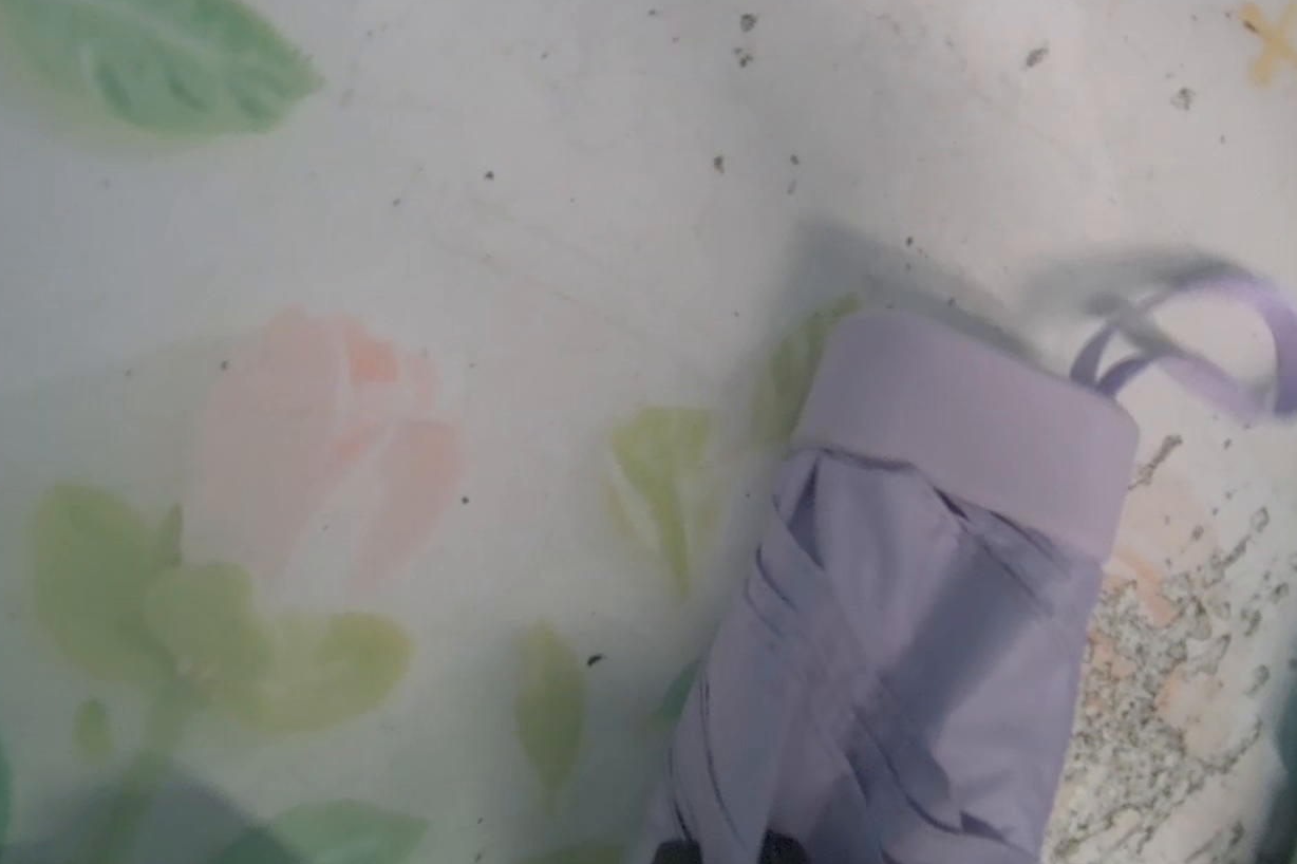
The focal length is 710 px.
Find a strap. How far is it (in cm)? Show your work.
Location: (1251, 404)
Edges: (1191, 391), (1213, 268)
Size in the image = √((1213 - 1191)² + (391 - 268)²) = 125 px
Real size ≈ 2.6 cm
Depth = focal length · real size / size in the image = 710 · 2.6 / 125 = 14.8 cm
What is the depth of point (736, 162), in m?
0.126
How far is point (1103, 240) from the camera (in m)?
0.144
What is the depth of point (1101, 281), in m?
0.143
